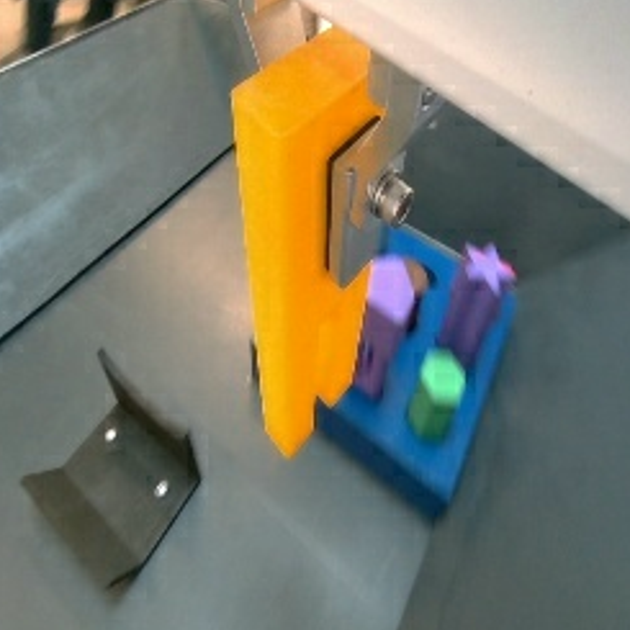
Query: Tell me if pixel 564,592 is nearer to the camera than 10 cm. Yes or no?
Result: No.
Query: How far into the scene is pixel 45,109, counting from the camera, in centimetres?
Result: Roughly 52.5 cm.
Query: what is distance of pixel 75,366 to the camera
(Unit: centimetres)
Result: Roughly 46.3 cm.
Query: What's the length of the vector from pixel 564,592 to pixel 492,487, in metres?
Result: Roughly 0.098 m.
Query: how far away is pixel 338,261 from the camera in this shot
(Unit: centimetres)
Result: Roughly 14.3 cm.
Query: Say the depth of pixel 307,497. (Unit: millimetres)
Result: Roughly 403 mm.
